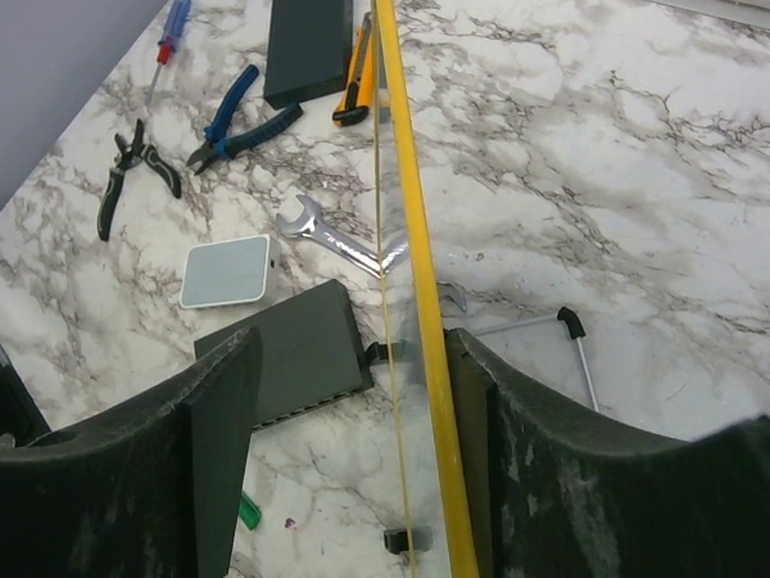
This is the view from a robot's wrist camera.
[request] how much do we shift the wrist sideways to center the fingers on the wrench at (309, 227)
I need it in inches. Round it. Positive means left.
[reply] 2
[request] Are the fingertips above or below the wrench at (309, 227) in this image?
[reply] below
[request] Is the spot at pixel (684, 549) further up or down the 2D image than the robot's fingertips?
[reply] down
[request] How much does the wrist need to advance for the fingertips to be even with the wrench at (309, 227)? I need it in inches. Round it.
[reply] 11
